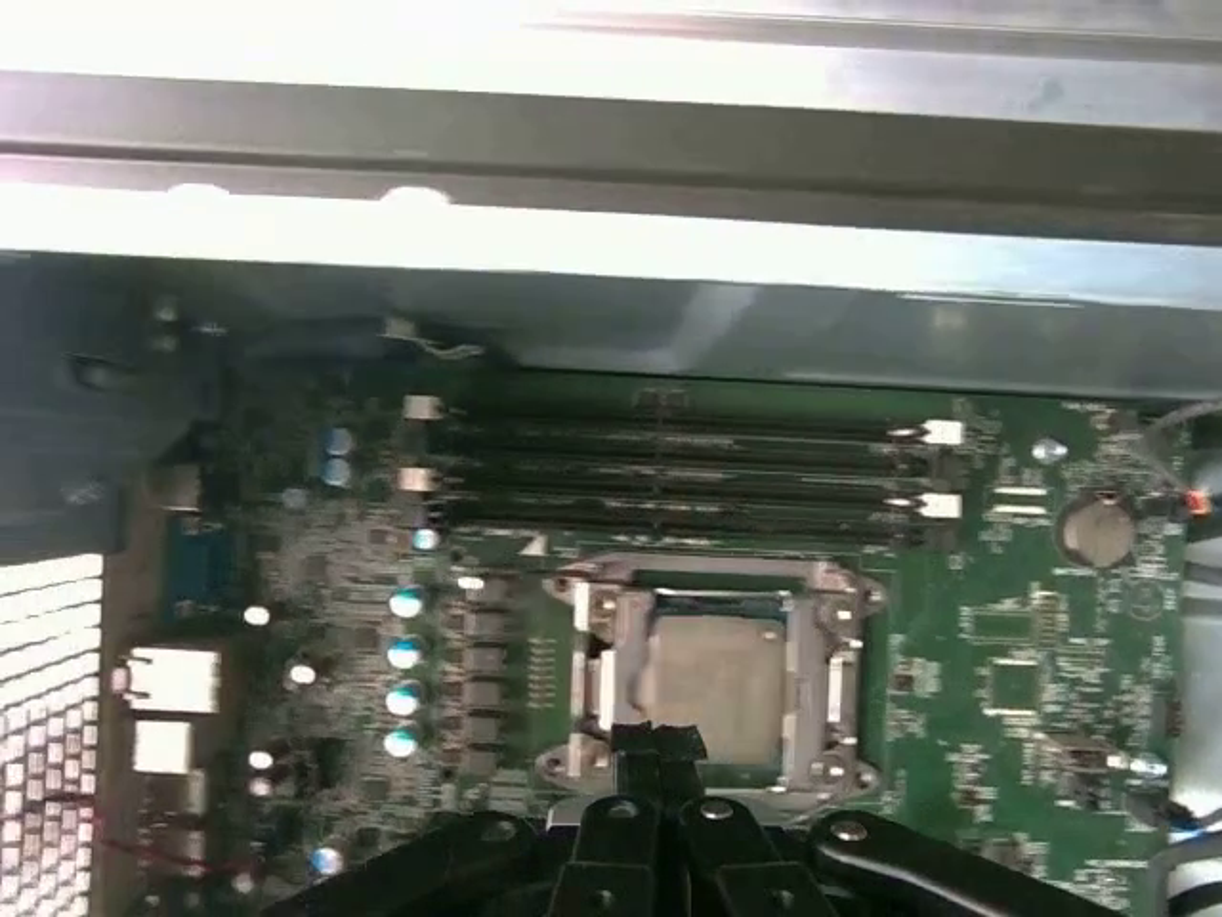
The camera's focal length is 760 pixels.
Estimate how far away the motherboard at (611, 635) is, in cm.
23.1
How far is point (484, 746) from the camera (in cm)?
22.7
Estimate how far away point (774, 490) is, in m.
0.229
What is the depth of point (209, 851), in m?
0.216
